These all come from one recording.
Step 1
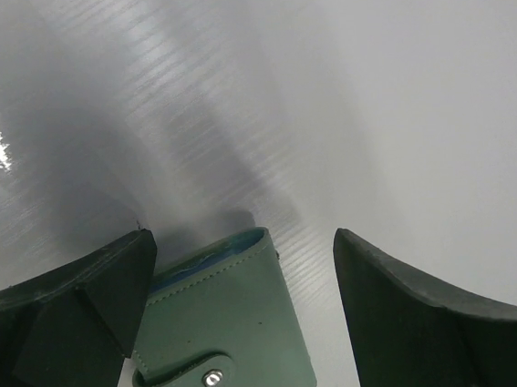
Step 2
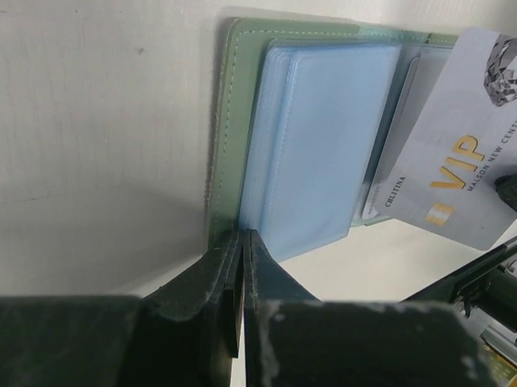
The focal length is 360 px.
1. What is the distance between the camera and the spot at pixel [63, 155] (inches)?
3.9in.
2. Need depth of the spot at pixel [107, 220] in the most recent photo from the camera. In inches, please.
4.6in.
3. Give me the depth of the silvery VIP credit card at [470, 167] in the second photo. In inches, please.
5.8in.
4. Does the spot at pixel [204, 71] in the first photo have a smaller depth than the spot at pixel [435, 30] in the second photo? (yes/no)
Yes.
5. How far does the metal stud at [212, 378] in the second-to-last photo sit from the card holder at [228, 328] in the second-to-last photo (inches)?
1.0in.
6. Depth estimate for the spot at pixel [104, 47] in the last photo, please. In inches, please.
3.6in.
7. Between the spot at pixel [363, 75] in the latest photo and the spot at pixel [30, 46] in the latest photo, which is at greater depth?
The spot at pixel [363, 75] in the latest photo.
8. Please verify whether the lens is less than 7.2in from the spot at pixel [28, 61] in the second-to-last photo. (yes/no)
Yes.
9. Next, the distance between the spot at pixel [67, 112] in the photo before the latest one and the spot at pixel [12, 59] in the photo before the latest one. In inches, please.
0.9in.
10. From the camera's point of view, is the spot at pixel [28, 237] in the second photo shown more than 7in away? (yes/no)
No.
